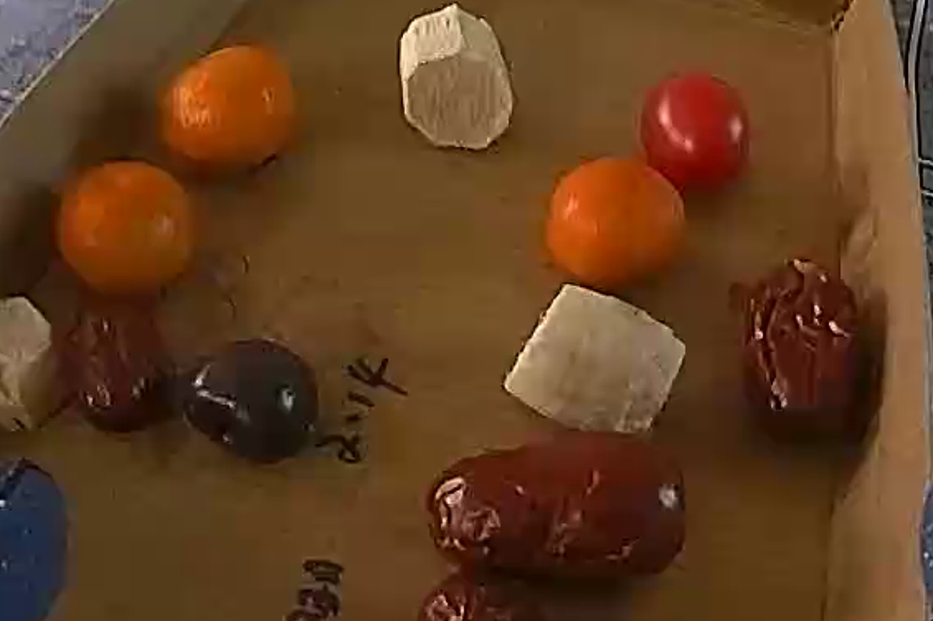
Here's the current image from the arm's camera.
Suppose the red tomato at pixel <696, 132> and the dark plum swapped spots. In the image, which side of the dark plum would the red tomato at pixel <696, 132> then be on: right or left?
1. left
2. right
1
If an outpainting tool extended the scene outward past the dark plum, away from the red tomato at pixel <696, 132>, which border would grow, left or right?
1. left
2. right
1
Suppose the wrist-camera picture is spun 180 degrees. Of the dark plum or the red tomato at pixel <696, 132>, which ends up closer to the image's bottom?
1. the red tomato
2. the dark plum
1
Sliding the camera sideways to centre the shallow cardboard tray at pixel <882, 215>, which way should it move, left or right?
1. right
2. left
1
